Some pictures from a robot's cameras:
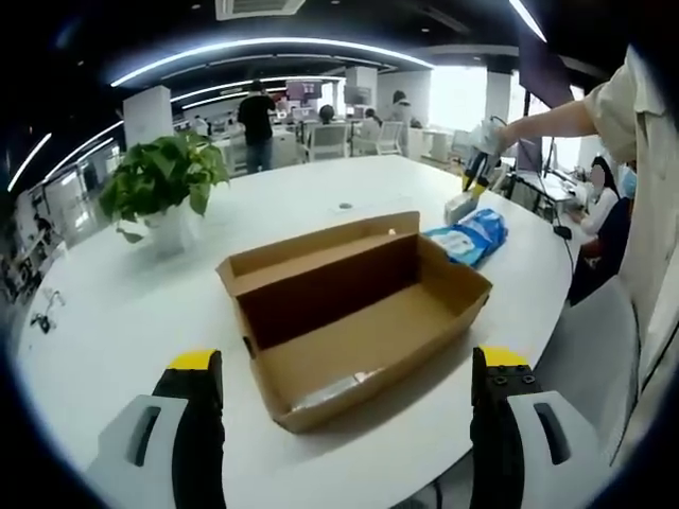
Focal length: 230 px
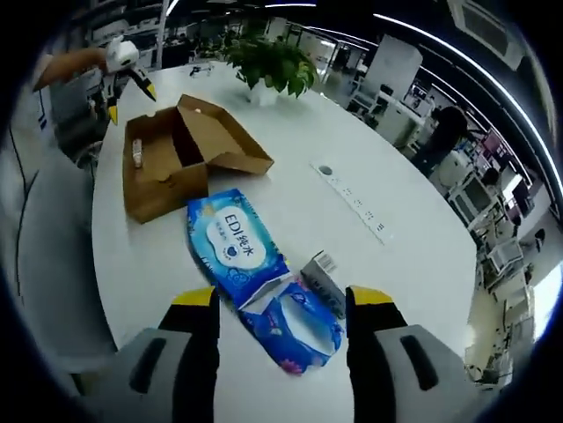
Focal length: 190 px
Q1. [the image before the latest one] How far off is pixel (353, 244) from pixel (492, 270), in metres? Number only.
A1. 0.307

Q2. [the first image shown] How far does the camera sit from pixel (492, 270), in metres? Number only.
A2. 0.406

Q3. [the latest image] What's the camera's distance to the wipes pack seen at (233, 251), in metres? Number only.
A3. 0.263

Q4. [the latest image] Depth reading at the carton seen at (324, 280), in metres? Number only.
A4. 0.254

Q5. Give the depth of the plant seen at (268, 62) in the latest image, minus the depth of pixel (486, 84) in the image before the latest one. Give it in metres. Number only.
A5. -2.628

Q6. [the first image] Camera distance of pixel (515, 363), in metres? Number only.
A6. 0.075

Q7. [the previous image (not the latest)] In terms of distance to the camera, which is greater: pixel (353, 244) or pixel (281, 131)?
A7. pixel (281, 131)

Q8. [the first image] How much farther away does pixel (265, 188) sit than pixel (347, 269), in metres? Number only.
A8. 0.470

